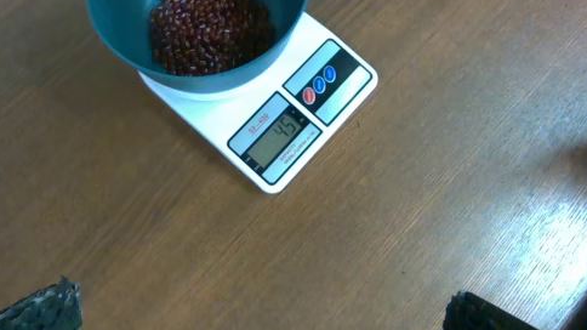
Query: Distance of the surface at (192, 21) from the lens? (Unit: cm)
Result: 34.5 centimetres
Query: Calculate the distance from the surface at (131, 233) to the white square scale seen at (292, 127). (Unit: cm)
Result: 17.0 centimetres
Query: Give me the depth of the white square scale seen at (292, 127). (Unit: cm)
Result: 35.2 centimetres
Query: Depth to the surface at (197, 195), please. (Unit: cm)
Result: 35.0 centimetres
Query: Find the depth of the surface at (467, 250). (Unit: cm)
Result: 34.8 centimetres
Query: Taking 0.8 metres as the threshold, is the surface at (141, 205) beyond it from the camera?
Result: No
